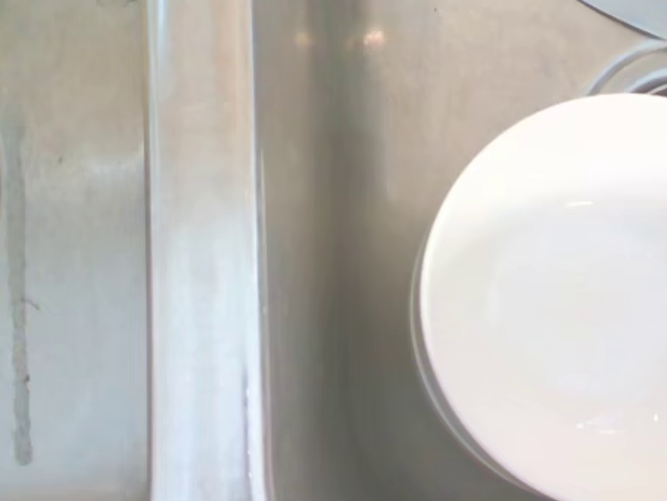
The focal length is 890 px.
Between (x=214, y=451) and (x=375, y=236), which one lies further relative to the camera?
(x=375, y=236)

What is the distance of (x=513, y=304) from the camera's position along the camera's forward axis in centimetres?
31.8

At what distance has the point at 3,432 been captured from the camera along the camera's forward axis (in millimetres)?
426

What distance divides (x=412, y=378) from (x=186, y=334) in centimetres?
19.9

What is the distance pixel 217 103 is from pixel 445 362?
12.5cm

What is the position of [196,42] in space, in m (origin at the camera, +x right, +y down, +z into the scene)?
(-0.037, -0.056, 0.246)

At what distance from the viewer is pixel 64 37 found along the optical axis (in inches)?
17.38

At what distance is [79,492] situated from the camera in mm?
421

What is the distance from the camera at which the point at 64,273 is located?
431mm

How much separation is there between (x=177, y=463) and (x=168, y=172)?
0.076 metres

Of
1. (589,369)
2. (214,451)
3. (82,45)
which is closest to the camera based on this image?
(214,451)

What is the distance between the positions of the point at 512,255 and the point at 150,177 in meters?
0.138

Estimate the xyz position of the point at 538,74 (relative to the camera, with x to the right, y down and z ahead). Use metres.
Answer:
(0.099, -0.085, 0.424)

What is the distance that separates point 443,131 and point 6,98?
0.209 metres

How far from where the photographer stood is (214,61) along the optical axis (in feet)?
0.805

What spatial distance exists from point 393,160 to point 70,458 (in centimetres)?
20.5

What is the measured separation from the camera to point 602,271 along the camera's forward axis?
317 millimetres

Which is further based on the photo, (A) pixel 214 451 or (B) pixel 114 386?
(B) pixel 114 386

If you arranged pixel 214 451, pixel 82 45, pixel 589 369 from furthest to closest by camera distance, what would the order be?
pixel 82 45 > pixel 589 369 > pixel 214 451

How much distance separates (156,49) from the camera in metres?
0.245

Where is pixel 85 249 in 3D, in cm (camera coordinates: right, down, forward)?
(-11.7, 0.0, 43.1)

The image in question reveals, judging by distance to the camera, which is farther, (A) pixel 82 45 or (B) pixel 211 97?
(A) pixel 82 45

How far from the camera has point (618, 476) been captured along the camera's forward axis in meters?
0.302
